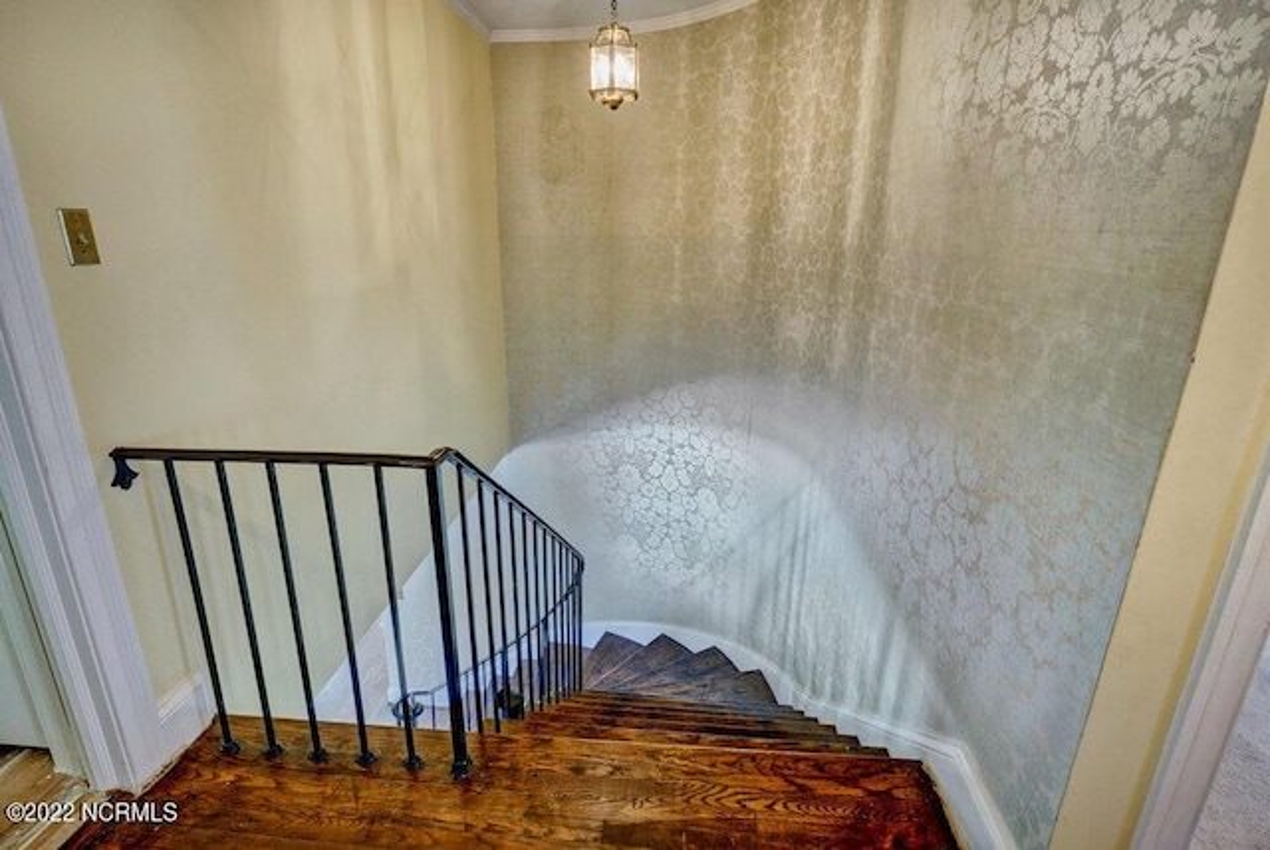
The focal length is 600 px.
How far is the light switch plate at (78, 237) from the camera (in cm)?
133.0
